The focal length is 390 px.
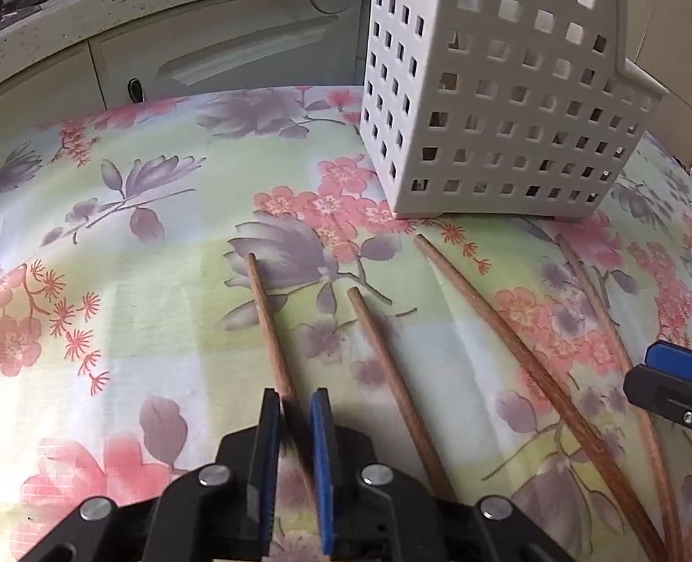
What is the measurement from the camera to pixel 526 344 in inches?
6.17

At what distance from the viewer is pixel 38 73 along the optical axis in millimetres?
221

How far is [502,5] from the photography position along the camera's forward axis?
10.3 cm

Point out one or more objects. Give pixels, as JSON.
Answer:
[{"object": "speckled kitchen counter", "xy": [4, 59]}]

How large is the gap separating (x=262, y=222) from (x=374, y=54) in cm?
10.5

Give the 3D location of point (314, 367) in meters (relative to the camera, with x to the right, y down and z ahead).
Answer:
(-0.011, 0.032, 0.138)

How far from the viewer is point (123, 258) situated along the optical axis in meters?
0.156

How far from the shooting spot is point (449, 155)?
16.0cm

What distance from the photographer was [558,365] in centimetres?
15.2

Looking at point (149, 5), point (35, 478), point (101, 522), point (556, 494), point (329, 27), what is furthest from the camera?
point (329, 27)

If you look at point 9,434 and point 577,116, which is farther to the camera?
point 577,116

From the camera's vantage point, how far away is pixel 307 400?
0.130 m

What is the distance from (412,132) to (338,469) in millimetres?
126

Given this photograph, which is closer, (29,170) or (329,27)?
(29,170)

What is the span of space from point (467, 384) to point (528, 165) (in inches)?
4.31

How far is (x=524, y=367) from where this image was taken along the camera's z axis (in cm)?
14.8

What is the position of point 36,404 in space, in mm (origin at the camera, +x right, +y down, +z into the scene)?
(-120, 47, 110)

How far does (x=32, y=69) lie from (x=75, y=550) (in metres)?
0.364
